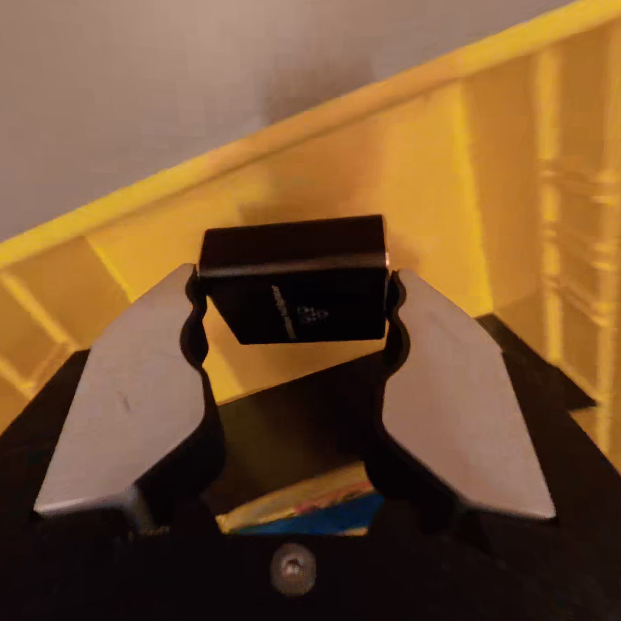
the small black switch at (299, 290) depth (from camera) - 4.7 inches
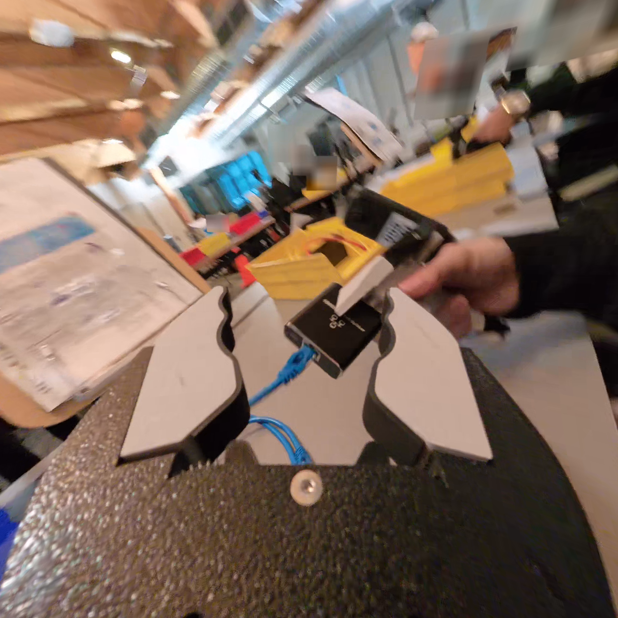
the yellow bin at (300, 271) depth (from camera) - 20.0 inches
